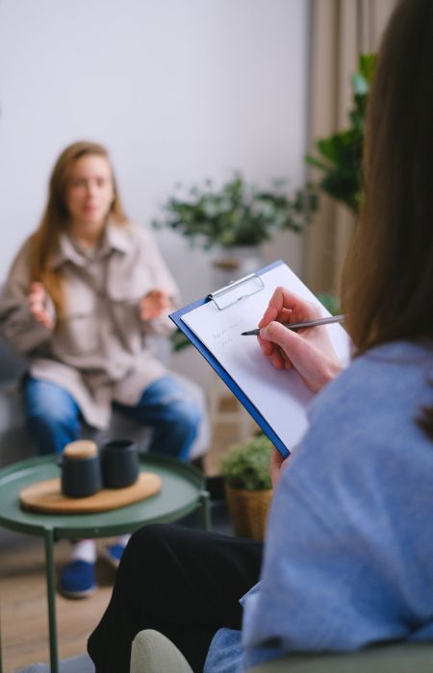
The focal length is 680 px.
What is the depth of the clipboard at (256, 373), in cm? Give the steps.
Edges: (175, 311), (290, 453)
Actual span ≈ 23.3 cm
Apparent span = √((290 - 175)² + (453 - 311)²) = 183 px
Depth = focal length · actual span / apparent span = 680 · 23.3 / 183 = 86.6 cm
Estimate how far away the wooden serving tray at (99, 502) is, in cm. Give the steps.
Edges: (19, 500), (161, 489)
Actual span ≈ 30.9 cm
Apparent span = √((161 - 19)² + (500 - 489)²) = 142 px
Depth = focal length · actual span / apparent span = 680 · 30.9 / 142 = 148.0 cm
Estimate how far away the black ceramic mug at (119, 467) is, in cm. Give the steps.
Edges: (119, 439), (119, 489)
Actual span ≈ 11.1 cm
Apparent span = 489 - 439 = 50 px
Depth = focal length · actual span / apparent span = 680 · 11.1 / 50 = 151.0 cm
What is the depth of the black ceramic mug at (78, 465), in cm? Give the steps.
Edges: (80, 440), (80, 498)
Actual span ≈ 12.6 cm
Apparent span = 498 - 440 = 58 px
Depth = focal length · actual span / apparent span = 680 · 12.6 / 58 = 147.7 cm
